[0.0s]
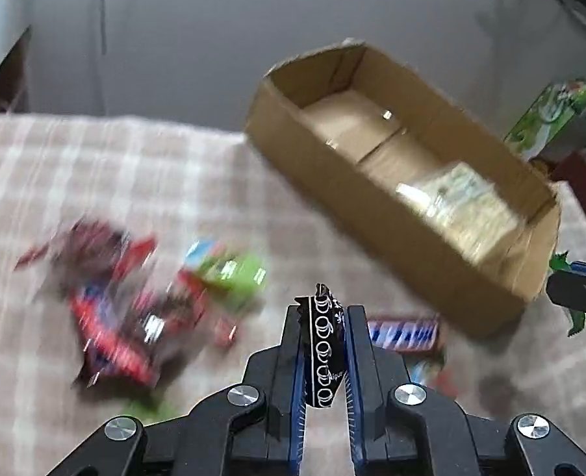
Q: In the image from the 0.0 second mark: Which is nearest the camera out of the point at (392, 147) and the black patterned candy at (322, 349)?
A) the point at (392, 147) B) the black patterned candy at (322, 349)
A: B
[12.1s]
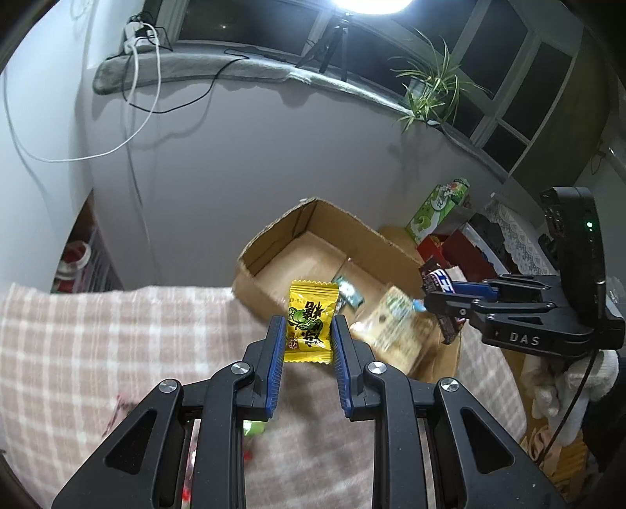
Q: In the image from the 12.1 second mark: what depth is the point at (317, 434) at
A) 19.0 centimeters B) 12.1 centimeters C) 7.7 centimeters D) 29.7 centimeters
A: A
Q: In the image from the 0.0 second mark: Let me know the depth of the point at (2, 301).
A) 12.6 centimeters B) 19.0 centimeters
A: B
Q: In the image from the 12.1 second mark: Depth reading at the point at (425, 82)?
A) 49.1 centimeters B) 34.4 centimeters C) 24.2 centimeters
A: A
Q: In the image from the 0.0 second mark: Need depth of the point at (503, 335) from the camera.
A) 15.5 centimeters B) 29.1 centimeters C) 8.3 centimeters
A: B
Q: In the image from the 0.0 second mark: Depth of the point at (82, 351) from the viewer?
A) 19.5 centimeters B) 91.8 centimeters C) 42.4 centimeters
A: A
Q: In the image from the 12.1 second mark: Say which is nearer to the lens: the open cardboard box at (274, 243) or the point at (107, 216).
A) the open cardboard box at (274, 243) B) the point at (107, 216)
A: A
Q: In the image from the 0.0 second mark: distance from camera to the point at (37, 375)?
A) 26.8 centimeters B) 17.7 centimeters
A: B
